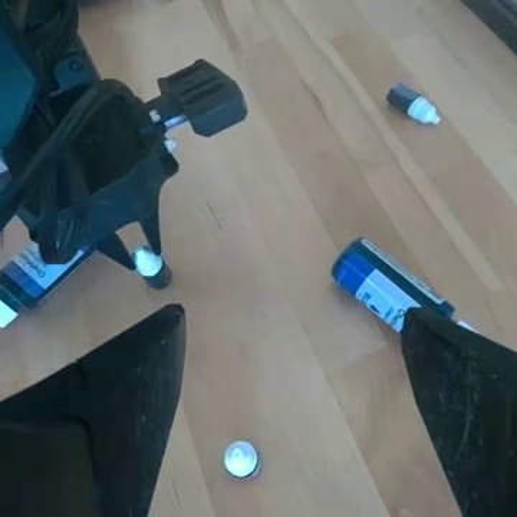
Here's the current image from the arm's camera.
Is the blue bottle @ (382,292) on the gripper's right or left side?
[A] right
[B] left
A
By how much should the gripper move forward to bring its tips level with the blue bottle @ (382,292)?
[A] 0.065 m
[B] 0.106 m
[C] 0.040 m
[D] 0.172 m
D
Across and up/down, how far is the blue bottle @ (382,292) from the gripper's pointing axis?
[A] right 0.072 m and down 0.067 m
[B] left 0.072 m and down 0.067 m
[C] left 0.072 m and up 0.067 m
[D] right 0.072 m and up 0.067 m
A
